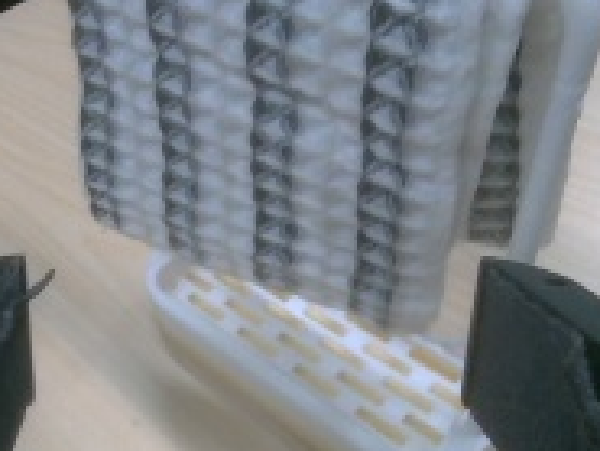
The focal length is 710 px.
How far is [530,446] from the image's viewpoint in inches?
3.45

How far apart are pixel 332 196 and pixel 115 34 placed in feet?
0.277

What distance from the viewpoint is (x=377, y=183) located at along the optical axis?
0.647ft

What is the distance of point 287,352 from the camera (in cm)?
30.1

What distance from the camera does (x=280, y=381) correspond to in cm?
27.4

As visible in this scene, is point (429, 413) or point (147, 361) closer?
point (429, 413)

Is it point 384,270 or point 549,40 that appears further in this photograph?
point 384,270

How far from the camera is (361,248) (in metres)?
0.219

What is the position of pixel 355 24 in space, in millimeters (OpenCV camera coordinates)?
(12, -46, 169)

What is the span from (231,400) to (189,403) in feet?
0.059

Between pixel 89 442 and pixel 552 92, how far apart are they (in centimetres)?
22.1

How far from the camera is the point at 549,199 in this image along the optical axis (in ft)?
0.601

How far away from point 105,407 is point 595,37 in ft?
0.761

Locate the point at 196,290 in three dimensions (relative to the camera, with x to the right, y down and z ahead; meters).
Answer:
(-0.049, 0.030, 0.324)

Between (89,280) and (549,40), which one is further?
(89,280)

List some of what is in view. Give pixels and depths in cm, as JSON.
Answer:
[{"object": "white-and-grey striped waffle-weave cloth", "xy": [290, 73], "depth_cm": 19.0}]

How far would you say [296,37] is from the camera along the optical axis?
181 mm

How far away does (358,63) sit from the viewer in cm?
17.5
